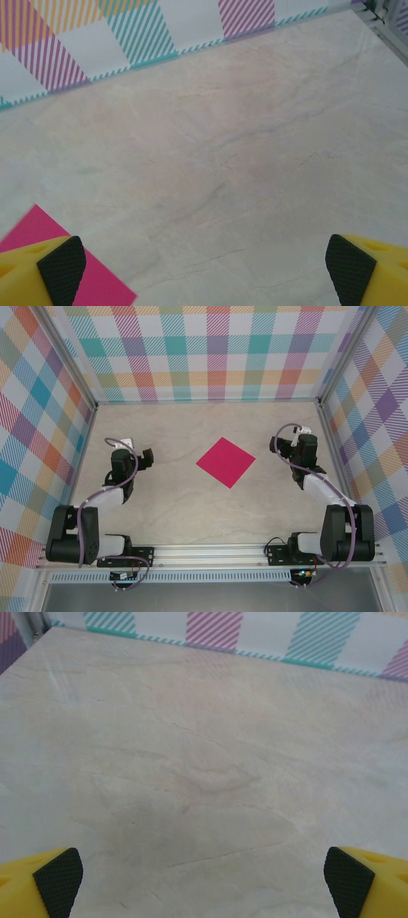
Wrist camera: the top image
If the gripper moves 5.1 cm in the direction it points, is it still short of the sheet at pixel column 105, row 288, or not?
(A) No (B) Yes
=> B
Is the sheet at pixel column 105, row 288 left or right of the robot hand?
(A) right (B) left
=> B
